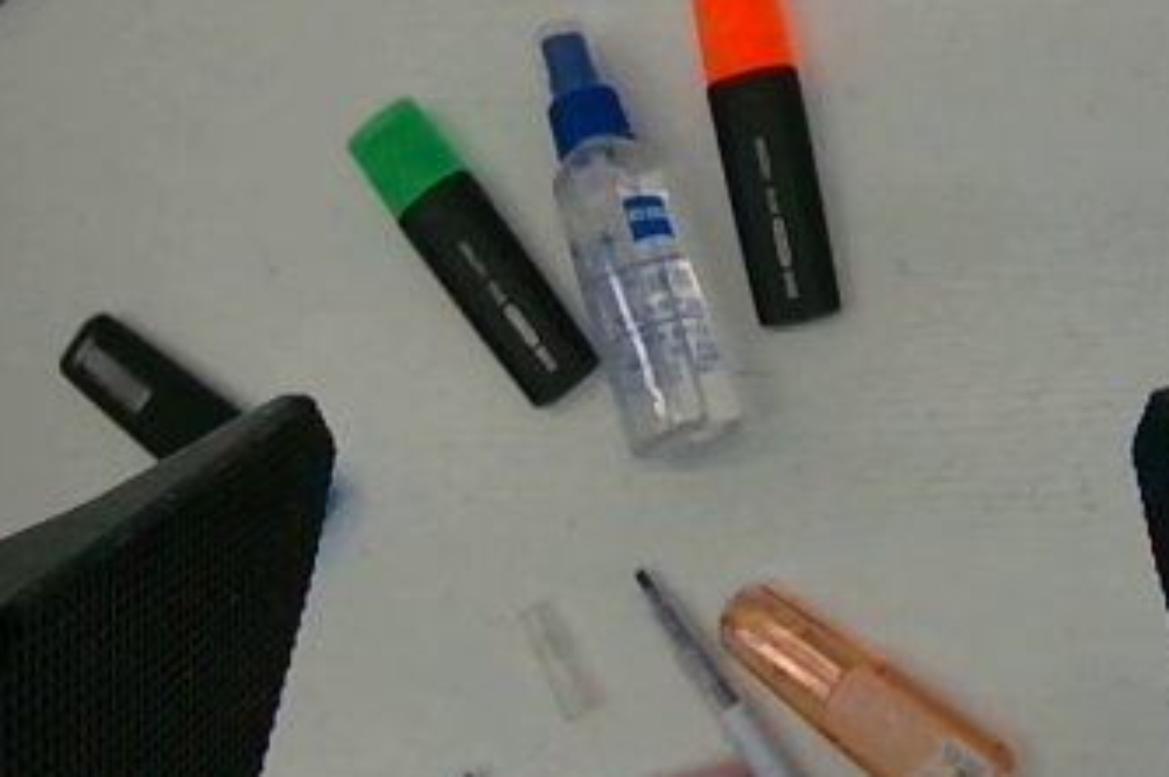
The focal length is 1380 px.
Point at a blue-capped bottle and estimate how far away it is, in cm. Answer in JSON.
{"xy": [673, 390], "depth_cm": 37.0}
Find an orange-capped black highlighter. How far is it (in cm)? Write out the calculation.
Pixel: (761, 117)
Edges: (724, 157), (809, 138)
Span in the image = √((809 − 724)² + (157 − 138)²) = 87 px
True span ≈ 2.5 cm
Distance = focal length × true span / span in the image = 1380 × 2.5 / 87 = 39.7 cm
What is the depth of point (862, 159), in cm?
40.3
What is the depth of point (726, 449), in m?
0.390
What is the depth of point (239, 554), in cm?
12.2
